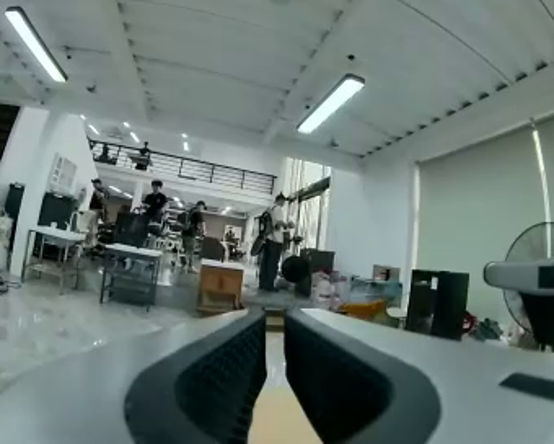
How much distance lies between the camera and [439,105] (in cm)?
238.8

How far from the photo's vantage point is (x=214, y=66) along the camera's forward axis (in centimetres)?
224.7

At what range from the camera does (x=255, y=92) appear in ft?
8.834

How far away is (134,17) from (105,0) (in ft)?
1.156

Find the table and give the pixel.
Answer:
(282, 435)

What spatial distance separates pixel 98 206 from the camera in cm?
556.0

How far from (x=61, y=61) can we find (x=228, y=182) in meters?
4.715

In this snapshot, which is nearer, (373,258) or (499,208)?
(499,208)

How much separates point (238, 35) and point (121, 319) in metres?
3.290

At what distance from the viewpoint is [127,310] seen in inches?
112.36

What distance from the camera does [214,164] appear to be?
21.344 feet

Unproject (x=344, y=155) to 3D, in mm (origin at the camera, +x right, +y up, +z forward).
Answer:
(1247, 1189, 4292)

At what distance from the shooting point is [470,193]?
2604 mm

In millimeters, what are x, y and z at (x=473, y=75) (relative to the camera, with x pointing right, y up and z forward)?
(1966, 1363, 1777)

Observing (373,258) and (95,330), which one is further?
(373,258)

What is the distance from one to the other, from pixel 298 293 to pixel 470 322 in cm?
296.3

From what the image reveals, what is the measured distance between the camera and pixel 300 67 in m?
2.158

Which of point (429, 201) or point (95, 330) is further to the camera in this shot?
point (429, 201)
